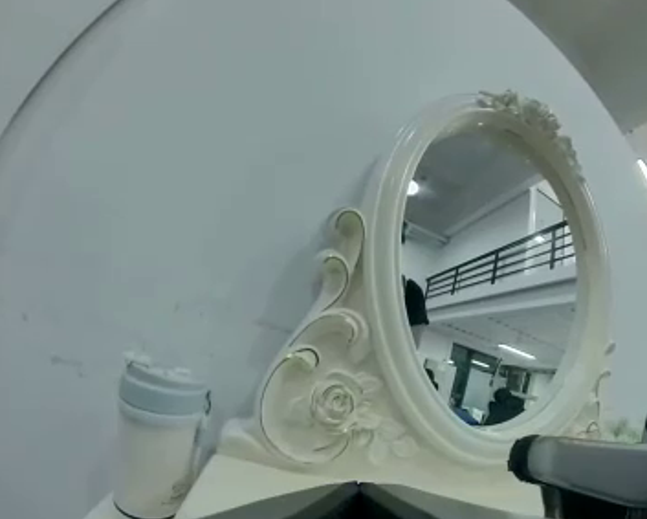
In camera coordinates, the spot at <228, 343> has a depth of 0.350 m.
The camera depth at the spot at <402, 118> is 0.505 m.
From the look of it, the spot at <580, 180> is 0.474 m from the camera.
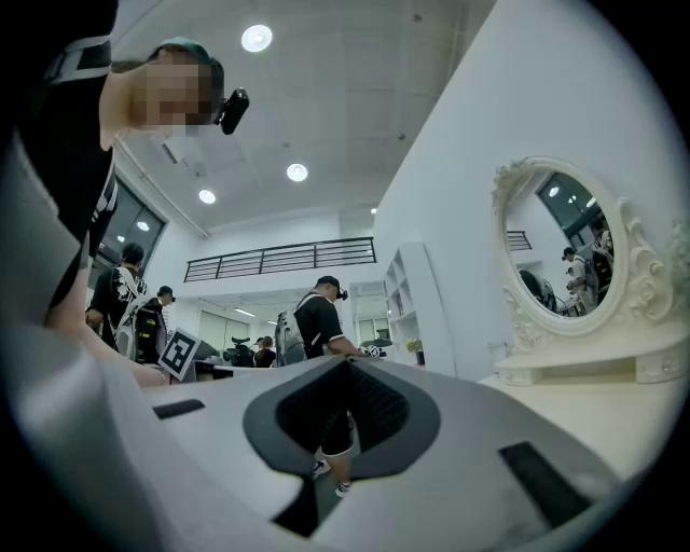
In camera coordinates, the spot at <308, 330> has a depth of 1.116 m.
The camera depth at the spot at <452, 277> is 1.121 m.
From the look of it, the spot at <195, 262> is 4.246 m from the camera.
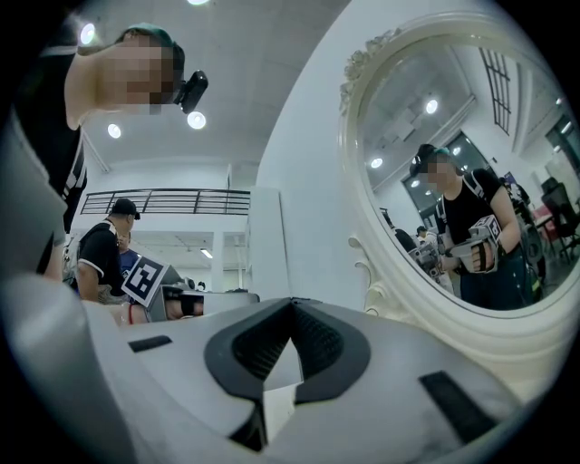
In camera coordinates, the spot at <198, 237> has a depth of 3.414 m.
The camera depth at the spot at <248, 108> is 3.327 m.
From the look of it, the spot at <237, 151> is 4.354 m from the camera.
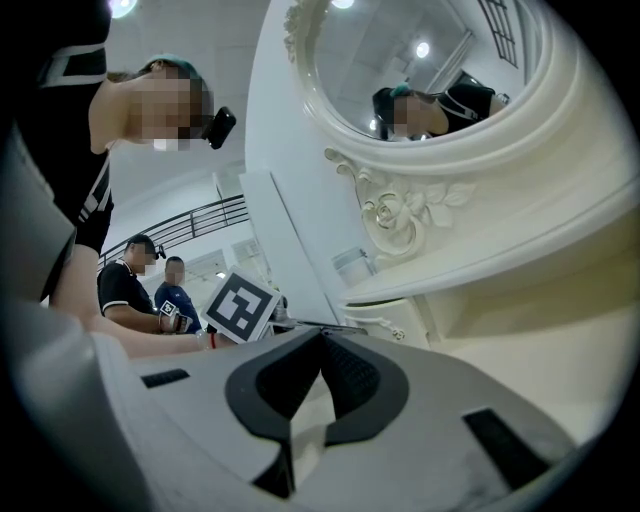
In camera coordinates, the spot at <235, 142> has a depth of 3.596 m.
The camera depth at the spot at <211, 212> is 3.243 m.
From the look of it, the spot at <340, 211> is 0.501 m from the camera.
